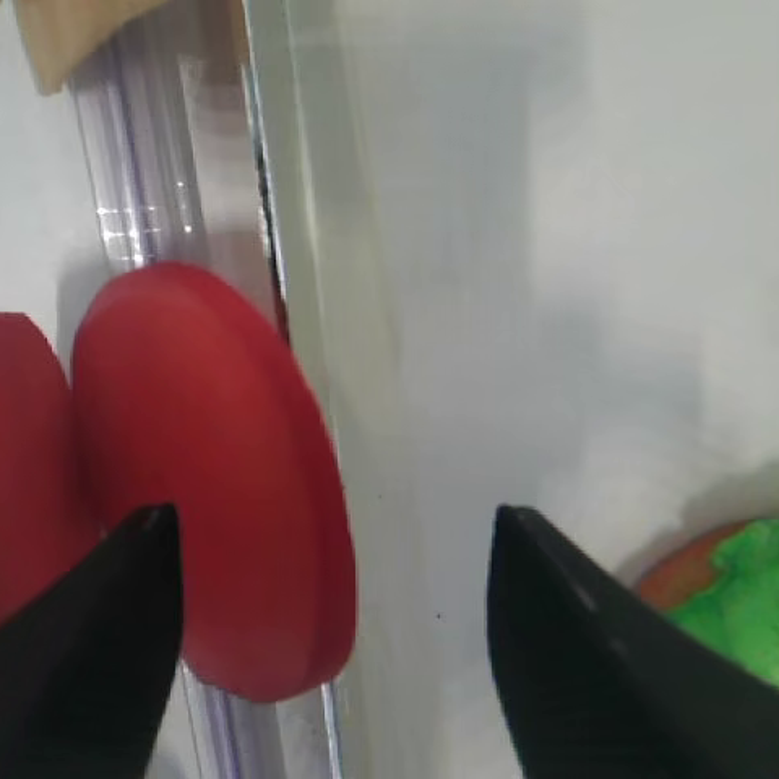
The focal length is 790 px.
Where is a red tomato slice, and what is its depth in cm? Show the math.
Pixel: (197, 413)
Endpoints: (149, 269), (282, 698)
Apparent span = √((282 - 149)² + (698 - 269)²) = 449 px
Physical span ≈ 7.4 cm
Distance = focal length · physical span / apparent span = 790 · 7.4 / 449 = 13.0 cm
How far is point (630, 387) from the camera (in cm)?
19.5
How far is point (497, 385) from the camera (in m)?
0.192
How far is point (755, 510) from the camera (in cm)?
20.6
